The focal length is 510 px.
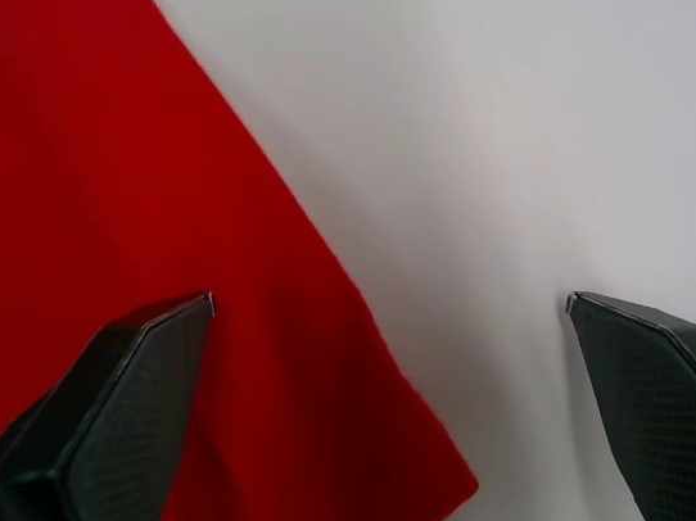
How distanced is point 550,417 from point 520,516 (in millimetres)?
20

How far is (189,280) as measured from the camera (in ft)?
0.342

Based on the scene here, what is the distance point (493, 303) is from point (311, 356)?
0.040 metres

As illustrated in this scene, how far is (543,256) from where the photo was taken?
0.355 feet

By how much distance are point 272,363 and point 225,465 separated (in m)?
0.021

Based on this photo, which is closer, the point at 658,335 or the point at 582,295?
the point at 658,335

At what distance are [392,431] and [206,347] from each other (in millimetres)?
40

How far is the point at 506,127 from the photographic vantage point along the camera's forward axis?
0.116m

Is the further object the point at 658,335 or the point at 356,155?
the point at 356,155

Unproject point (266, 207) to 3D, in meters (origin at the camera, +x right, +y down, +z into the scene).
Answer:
(-0.018, -0.011, 0.110)

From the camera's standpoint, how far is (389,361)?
4.09 inches

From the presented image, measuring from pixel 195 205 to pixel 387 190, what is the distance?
43mm

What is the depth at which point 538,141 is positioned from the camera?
114mm

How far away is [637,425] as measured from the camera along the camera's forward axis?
76 millimetres

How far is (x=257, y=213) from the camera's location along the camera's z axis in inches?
4.28

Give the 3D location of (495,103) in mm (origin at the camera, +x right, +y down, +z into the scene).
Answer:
(35, -37, 118)

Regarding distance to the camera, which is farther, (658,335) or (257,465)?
(257,465)

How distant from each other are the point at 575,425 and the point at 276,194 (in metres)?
0.079

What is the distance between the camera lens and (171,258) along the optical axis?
105 mm

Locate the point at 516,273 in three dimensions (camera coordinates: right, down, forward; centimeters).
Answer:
(3.7, 0.3, 10.9)

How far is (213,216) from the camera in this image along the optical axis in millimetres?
107
